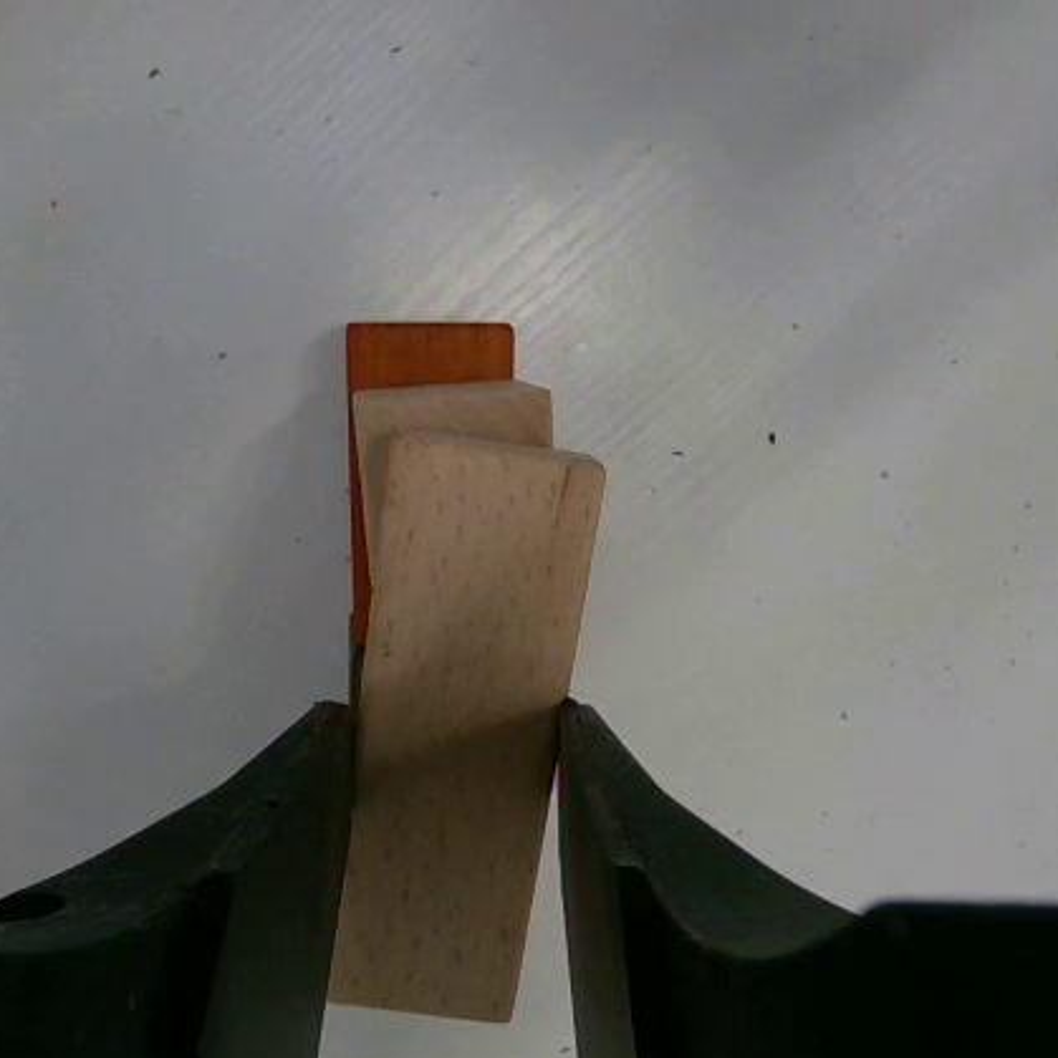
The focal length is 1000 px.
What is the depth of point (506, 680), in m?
0.144
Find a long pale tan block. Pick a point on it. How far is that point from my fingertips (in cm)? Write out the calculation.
Where the fingertips would meet: pixel (452, 726), depth ~ 14.9 cm
Long pale tan block: pixel (488, 523), depth ~ 14.2 cm
Ahead = object depth - fingertip depth = 14.2 - 14.9 = -0.7 cm
Right of the fingertips ~ 0.5 cm
Down from the fingertips ~ -3.0 cm
Distance = sqrt(ahead**2 + right**2 + down**2) = sqrt((-0.7)**2 + 0.5**2 + (-3.0)**2) = 3.1 cm
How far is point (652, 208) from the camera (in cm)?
20.1
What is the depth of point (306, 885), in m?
0.112
